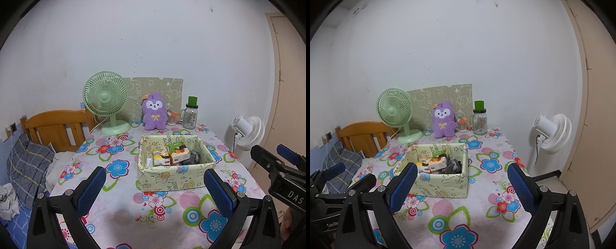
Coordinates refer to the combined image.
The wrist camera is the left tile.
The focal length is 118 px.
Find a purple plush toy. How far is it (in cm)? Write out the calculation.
Location: (154, 113)
Edge pixels: (142, 113), (166, 110)
Apparent span = √((166 - 142)² + (113 - 110)²) = 24 px
True span ≈ 13.4 cm
Distance from the camera = focal length · true span / apparent span = 118 · 13.4 / 24 = 65.9 cm
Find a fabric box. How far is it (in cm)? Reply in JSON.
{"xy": [172, 178], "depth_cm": 26.4}
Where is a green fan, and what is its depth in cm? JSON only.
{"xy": [106, 96], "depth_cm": 45.6}
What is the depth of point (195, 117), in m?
0.64
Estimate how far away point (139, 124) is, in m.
0.72
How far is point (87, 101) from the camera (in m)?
0.47
